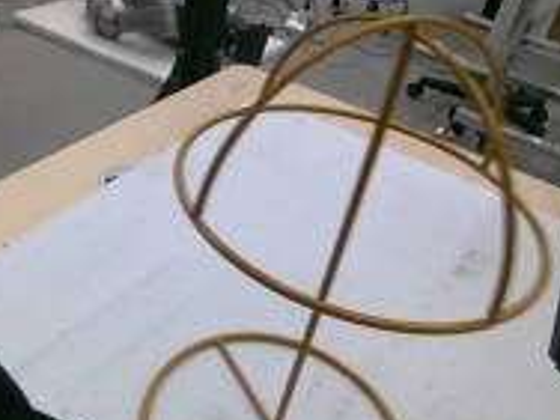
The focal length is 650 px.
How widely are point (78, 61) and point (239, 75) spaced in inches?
60.06

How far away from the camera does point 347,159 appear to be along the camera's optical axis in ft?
2.278

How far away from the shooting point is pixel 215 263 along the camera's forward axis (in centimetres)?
50.1

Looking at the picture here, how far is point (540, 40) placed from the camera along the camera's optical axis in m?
3.361

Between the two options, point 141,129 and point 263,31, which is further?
point 263,31

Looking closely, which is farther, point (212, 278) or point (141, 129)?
point (141, 129)

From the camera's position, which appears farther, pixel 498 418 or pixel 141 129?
pixel 141 129

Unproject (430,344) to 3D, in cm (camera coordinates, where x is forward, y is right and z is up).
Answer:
(48.3, 10.4, -9.5)

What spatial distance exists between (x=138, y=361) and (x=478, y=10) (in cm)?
363.2

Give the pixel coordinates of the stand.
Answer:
[350, 290]

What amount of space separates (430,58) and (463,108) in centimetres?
70.1

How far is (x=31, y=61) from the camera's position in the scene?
211.2cm

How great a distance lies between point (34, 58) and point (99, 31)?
1.009 feet

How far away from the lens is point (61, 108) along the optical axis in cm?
188.8

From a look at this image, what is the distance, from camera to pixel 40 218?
20.33 inches

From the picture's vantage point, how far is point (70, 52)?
7.326 ft

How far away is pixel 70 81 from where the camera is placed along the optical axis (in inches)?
80.51

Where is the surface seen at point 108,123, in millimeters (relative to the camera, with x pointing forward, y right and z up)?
(1880, -516, 259)
